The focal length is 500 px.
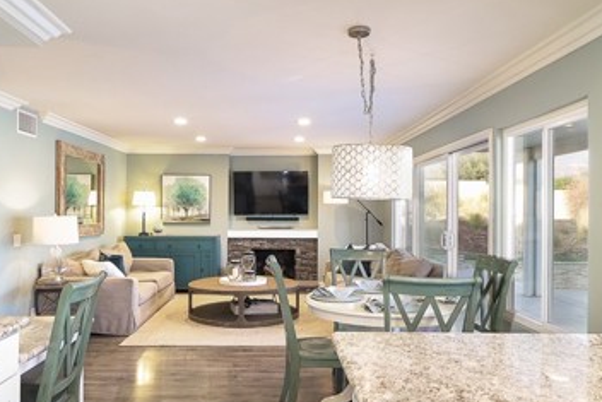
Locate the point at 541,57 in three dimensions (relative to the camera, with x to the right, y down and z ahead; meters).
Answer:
(1.58, -0.93, 3.50)

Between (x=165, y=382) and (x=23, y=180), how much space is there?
2.95 meters

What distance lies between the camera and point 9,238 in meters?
5.00

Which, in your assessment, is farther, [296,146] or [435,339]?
[296,146]

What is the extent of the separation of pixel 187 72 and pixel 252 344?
2649 mm

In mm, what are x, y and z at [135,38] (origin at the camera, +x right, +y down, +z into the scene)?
(-1075, -1038, 3284)

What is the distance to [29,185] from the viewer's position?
17.8ft

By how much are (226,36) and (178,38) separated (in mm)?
316

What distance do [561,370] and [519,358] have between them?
5.0 inches

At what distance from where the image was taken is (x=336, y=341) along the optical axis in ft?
5.47

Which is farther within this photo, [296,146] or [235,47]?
[296,146]

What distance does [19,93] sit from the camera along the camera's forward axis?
477cm

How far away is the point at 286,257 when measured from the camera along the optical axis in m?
9.02

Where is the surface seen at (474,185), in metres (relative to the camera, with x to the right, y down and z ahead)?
(1.66, -0.13, 4.96)

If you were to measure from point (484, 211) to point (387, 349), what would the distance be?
3.44 m

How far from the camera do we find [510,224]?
4.15m

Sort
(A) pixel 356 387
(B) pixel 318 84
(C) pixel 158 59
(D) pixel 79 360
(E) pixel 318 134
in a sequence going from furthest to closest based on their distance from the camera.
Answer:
(E) pixel 318 134, (B) pixel 318 84, (C) pixel 158 59, (D) pixel 79 360, (A) pixel 356 387

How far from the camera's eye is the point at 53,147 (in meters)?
6.00

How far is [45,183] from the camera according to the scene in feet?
19.0

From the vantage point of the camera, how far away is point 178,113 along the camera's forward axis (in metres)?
5.70

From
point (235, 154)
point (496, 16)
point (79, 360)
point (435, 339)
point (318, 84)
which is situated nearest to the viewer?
point (435, 339)

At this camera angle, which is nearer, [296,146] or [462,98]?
[462,98]

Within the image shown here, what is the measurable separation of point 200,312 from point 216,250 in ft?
7.19
